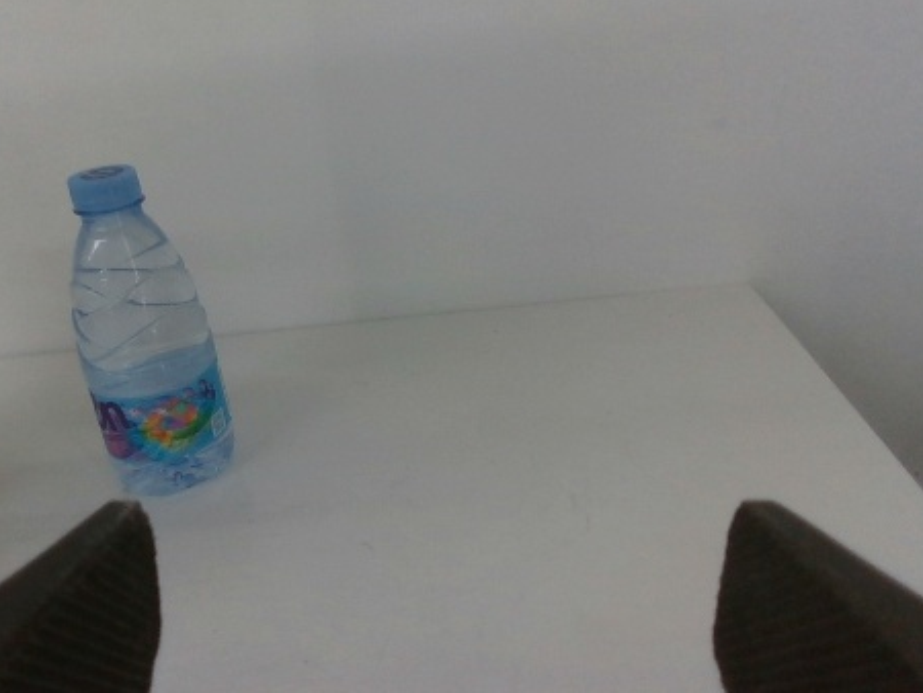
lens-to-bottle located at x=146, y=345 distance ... 45 cm.
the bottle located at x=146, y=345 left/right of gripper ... Left.
